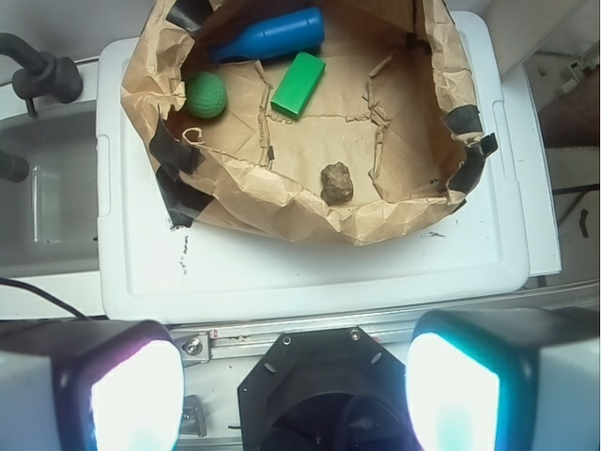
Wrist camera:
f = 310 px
**distance from camera to the rough brown-grey rock at pixel [336, 182]?
(A) 5.4 in (B) 10.7 in (C) 21.2 in**
(B) 10.7 in

**What distance is there between the rough brown-grey rock at pixel [336, 182] and the textured green ball at pixel [206, 95]?
(A) 17.1 in (B) 9.8 in (C) 3.2 in (D) 5.6 in**
(D) 5.6 in

**How far apart, point to point, are the white plastic lid at pixel [310, 273] and the green block at pixel [298, 84]?
(A) 7.1 in (B) 12.7 in**
(A) 7.1 in

**Let me know the depth of the textured green ball at pixel [206, 95].
(A) 23.6 in (B) 2.3 in (C) 5.0 in (D) 10.9 in**
(D) 10.9 in

**depth of the green block at pixel [298, 84]
(A) 20.1 in (B) 3.9 in (C) 6.7 in (D) 11.6 in**
(D) 11.6 in

